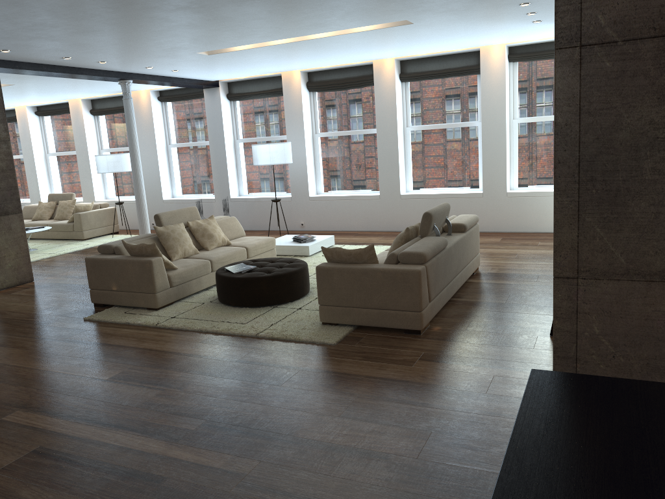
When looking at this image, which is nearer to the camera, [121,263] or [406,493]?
[406,493]

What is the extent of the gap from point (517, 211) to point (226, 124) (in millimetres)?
5965

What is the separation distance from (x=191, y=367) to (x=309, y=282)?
7.21 ft

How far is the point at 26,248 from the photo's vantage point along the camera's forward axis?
8.19m

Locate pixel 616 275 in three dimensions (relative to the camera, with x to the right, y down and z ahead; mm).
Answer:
(1255, 113, 2545)

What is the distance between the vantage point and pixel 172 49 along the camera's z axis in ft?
24.3

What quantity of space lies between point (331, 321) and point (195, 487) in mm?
2520

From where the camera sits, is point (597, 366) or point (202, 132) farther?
point (202, 132)

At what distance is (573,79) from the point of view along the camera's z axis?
2.47 m

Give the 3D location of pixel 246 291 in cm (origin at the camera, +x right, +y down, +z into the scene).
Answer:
(-91, 44, 608)

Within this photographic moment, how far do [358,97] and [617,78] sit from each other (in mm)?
8554

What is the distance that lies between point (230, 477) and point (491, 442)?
4.72ft

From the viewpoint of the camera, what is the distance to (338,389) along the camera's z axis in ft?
13.2

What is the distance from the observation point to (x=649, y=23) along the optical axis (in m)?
2.31

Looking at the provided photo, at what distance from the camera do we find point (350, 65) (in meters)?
10.3

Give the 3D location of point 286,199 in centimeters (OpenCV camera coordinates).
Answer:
(-91, -99, 1131)

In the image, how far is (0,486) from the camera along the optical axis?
10.2 ft

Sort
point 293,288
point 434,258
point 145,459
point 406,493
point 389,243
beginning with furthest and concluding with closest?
point 389,243, point 293,288, point 434,258, point 145,459, point 406,493

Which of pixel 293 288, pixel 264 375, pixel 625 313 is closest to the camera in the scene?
pixel 625 313

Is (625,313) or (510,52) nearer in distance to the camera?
(625,313)

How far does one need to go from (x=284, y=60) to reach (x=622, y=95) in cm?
742

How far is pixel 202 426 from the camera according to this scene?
3.62 metres

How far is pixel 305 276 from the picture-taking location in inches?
252
